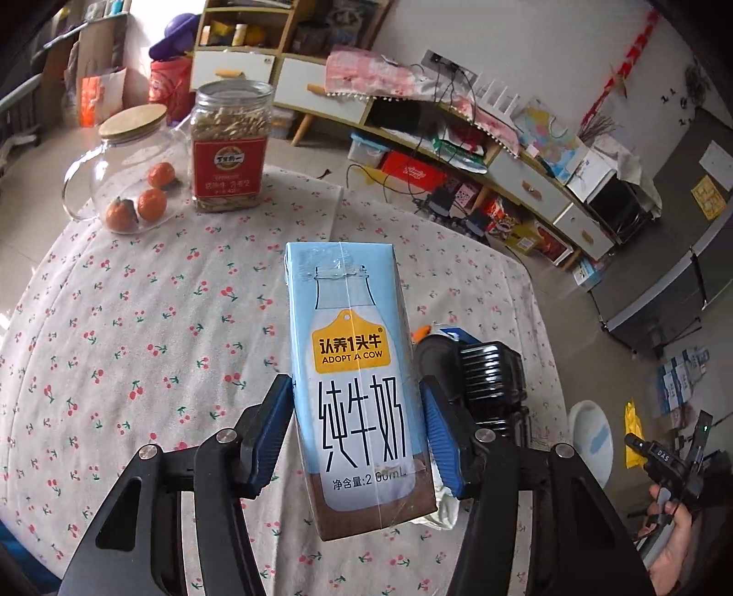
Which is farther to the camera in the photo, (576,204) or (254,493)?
(576,204)

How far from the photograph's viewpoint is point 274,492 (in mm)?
172

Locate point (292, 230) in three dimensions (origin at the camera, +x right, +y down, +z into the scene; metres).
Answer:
(-0.078, -0.093, 0.317)

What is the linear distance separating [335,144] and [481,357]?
1.253m

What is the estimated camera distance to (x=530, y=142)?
99.2 centimetres

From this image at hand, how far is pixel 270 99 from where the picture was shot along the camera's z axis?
0.225 meters

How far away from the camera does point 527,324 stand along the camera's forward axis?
392 mm

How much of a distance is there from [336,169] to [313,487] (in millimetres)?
1119

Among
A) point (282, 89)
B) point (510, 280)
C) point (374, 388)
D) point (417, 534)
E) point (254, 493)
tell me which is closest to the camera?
point (254, 493)

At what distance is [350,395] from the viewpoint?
0.088 metres

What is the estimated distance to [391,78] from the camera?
2.495 feet

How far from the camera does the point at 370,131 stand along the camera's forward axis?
938mm

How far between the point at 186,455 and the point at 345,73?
110.0 cm

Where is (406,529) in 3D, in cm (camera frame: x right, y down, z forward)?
(4.2, 19.0, 18.6)

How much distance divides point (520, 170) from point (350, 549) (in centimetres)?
133.1

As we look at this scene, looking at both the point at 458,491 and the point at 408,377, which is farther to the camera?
the point at 408,377

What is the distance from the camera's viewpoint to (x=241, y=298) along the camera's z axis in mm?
251

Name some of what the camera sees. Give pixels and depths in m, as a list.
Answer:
- light blue milk carton (353, 367): 0.091 m
- black plastic tray (490, 381): 0.171 m
- nut jar (229, 147): 0.232 m
- cherry-print tablecloth (138, 344): 0.190 m
